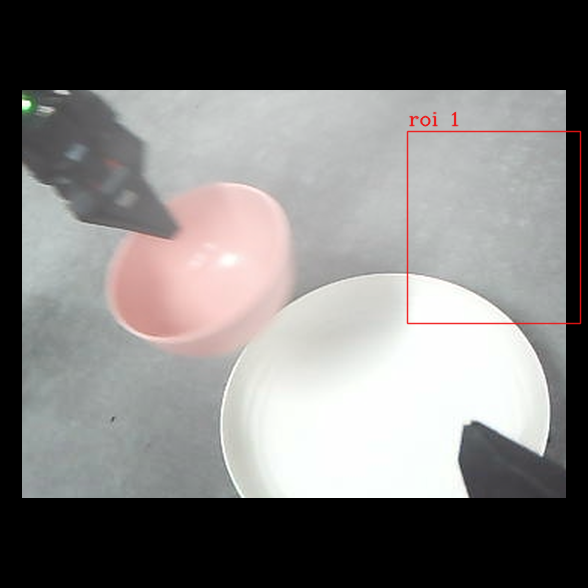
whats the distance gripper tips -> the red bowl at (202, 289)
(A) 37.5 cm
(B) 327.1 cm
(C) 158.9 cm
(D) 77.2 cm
(A)
